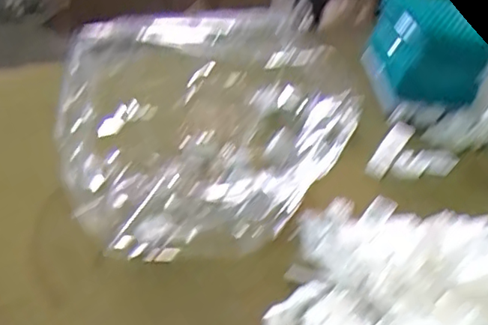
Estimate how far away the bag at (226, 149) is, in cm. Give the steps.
Endpoints: (55, 119), (359, 119)
Actual size ≈ 25.0 cm
Apparent size = 359 - 55 = 304 px
Focal length ≈ 580 px
Depth = focal length × actual size / apparent size = 580 × 25.0 / 304 = 47.7 cm
